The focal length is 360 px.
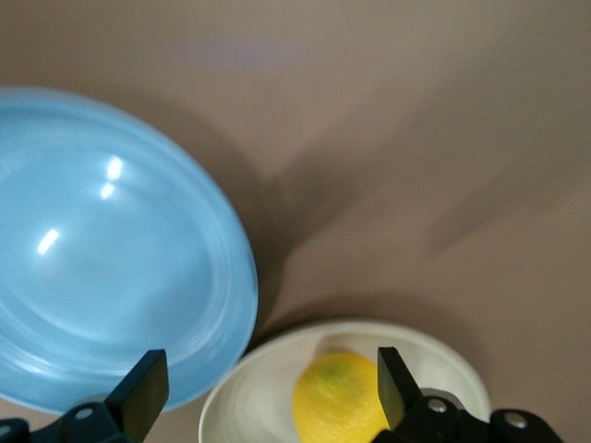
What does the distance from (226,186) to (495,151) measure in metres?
0.149

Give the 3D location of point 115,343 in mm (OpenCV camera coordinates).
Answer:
(-116, 77, 225)

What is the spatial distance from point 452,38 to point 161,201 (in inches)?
6.61

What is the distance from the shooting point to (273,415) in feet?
0.833

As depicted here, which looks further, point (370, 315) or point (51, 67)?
point (370, 315)

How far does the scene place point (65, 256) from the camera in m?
0.203

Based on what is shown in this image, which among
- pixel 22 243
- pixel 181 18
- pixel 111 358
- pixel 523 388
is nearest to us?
pixel 181 18

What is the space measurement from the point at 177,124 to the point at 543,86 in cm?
19.0

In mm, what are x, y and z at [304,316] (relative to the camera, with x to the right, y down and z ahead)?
(4, 60, 231)

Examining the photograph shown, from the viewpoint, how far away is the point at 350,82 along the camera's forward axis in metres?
0.180

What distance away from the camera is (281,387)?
24.0 cm

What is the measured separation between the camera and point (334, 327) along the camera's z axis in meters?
0.212

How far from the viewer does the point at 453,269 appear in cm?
22.3

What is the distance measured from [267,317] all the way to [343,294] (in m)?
0.051

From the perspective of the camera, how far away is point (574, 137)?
191mm

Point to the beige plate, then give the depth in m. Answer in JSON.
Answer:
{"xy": [242, 397], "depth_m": 0.244}

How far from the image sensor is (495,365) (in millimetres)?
251

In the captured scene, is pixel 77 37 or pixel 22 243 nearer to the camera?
pixel 77 37

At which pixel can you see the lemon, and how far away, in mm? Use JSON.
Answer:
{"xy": [339, 399], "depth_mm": 213}
